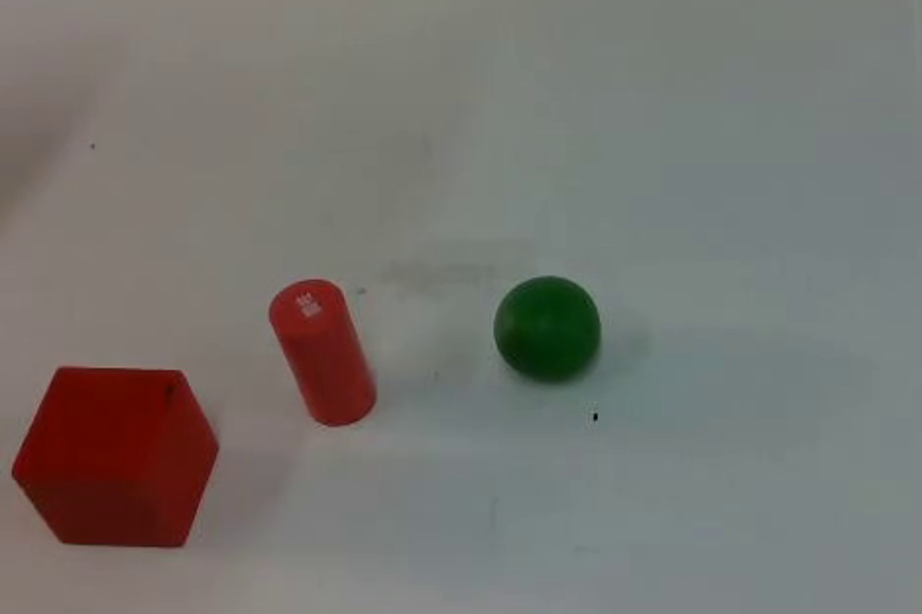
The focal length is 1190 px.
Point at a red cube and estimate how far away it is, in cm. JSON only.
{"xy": [116, 453], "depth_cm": 42.5}
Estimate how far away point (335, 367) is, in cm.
47.0
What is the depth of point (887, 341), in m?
0.514
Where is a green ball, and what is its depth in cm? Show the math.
Position in the image: (547, 327)
Edges: (494, 329), (600, 329)
Span in pixels = 600 − 494 = 106 px
Physical span ≈ 4.3 cm
Distance = focal length × physical span / span in pixels = 1190 × 4.3 / 106 = 48.3 cm
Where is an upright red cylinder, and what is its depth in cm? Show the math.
Position in the image: (325, 353)
Edges: (289, 366), (359, 340)
Span in pixels = √((359 − 289)² + (366 − 340)²) = 75 px
Physical span ≈ 2.8 cm
Distance = focal length × physical span / span in pixels = 1190 × 2.8 / 75 = 44.4 cm
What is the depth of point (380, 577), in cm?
44.9
